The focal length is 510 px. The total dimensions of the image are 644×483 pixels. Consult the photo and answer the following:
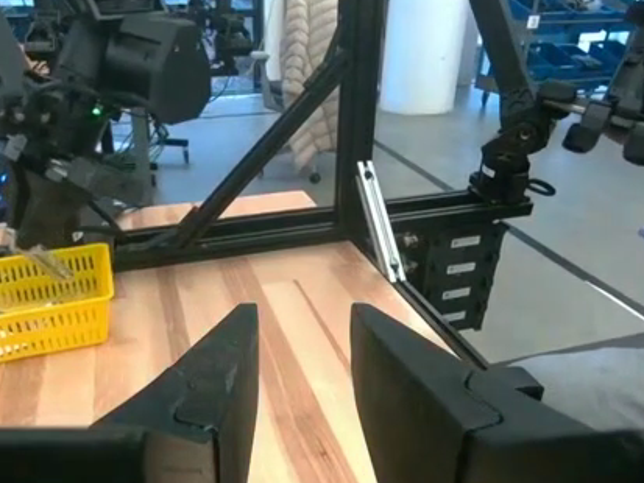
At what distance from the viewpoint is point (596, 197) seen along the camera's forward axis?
3165mm

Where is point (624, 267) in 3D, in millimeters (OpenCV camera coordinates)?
(1344, 115, 2414)

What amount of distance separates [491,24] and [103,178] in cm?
51.3

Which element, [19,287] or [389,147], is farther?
[389,147]

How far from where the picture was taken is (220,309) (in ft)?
1.713

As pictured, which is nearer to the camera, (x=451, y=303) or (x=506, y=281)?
(x=451, y=303)

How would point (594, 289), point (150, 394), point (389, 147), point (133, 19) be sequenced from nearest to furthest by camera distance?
point (150, 394), point (133, 19), point (594, 289), point (389, 147)

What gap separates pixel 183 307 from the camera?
0.519 metres

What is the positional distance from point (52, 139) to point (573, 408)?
0.668 metres

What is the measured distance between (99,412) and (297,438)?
15.9 centimetres

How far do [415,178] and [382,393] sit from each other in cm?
314.7

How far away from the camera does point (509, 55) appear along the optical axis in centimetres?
65.9

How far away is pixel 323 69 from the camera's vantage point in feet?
1.871

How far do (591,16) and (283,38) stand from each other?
300.3 cm

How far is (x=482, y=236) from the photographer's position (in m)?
0.737

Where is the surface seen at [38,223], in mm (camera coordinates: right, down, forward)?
(-247, -15, 413)

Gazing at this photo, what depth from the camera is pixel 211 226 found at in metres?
0.642

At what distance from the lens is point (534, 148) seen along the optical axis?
70.2cm

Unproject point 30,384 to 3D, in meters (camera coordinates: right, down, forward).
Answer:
(-0.250, 0.123, 0.408)

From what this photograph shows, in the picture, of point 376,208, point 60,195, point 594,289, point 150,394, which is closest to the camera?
point 150,394

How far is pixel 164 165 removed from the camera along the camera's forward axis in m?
3.223

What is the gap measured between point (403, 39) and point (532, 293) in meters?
2.521

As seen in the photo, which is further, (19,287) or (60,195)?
(19,287)
